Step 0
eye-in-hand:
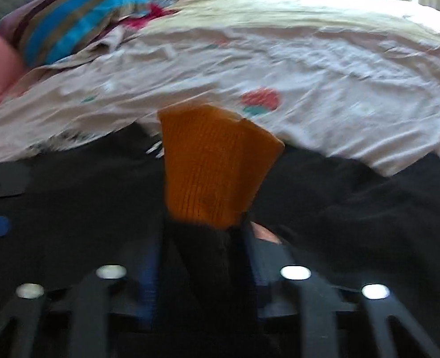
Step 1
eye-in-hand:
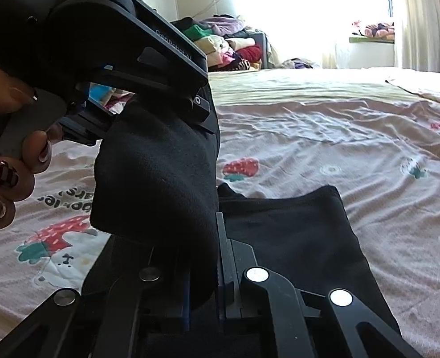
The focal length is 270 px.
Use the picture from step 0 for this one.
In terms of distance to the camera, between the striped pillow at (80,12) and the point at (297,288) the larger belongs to the striped pillow at (80,12).
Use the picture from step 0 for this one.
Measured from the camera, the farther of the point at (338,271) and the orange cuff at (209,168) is the point at (338,271).
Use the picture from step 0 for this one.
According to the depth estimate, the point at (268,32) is 0.570 metres from the camera.
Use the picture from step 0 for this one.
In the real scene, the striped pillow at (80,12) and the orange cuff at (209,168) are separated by 0.853 metres, point to point.
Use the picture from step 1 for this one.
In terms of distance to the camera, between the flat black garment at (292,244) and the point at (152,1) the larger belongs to the point at (152,1).
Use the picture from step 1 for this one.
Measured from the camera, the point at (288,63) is 2.264 metres away.
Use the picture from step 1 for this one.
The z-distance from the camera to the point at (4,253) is 0.267 metres.
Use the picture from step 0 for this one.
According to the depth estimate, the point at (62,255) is 0.198 metres from the camera.
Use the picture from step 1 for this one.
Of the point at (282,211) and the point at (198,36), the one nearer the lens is the point at (282,211).
